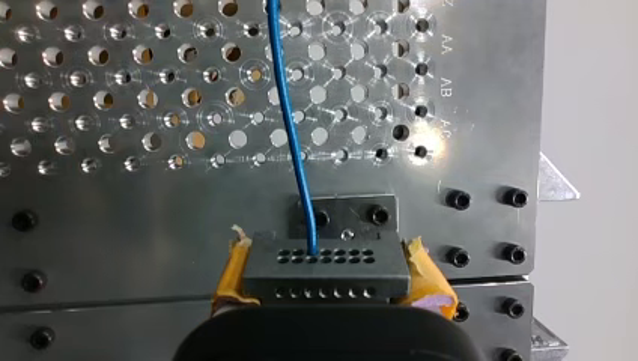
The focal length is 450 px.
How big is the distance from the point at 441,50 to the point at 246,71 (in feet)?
0.31

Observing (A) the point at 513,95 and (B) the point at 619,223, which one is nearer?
(A) the point at 513,95

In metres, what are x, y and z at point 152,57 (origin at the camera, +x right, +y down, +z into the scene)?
(-0.078, -0.062, 0.210)

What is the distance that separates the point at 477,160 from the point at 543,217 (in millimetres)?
67

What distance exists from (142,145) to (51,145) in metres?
0.04

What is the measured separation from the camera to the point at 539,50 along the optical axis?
22.3 centimetres

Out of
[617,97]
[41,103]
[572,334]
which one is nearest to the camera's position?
[41,103]

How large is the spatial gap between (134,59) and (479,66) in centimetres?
16.3

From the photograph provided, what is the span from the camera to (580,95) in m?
0.25

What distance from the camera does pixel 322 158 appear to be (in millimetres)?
223

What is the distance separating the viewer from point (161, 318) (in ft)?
0.76

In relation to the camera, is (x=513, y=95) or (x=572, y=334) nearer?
(x=513, y=95)

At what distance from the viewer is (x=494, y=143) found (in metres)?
0.23

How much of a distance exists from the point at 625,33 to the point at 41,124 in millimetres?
300

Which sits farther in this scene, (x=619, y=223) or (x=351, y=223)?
(x=619, y=223)

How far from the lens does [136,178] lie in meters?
0.22

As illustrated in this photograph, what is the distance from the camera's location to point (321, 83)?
0.22 m

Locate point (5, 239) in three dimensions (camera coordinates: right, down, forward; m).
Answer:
(-0.151, 0.022, 0.218)

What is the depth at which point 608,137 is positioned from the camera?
0.833ft

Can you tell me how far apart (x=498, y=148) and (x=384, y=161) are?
5.9cm

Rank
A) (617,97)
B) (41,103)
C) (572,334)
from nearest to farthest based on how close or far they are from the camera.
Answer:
(41,103)
(617,97)
(572,334)

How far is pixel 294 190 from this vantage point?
22.5cm

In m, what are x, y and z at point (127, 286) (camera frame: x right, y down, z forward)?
(-0.096, 0.046, 0.226)
